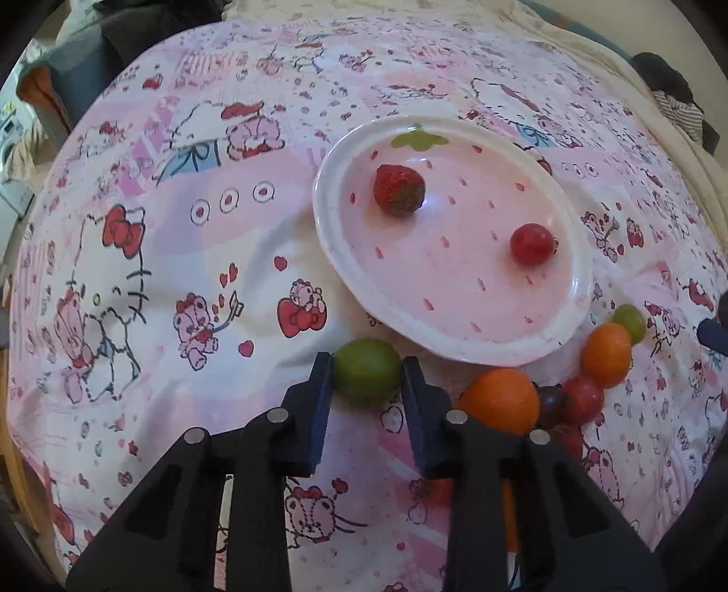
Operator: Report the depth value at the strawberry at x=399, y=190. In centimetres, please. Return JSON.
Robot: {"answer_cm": 15.8}
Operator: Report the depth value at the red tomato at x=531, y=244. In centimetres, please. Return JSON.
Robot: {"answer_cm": 15.9}
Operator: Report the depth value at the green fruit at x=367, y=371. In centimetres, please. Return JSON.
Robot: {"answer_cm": 11.1}
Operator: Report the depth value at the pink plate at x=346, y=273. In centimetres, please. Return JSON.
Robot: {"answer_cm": 13.1}
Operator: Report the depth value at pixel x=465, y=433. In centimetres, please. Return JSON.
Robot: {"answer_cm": 7.1}
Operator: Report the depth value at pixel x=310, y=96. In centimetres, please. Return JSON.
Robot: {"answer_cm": 21.6}
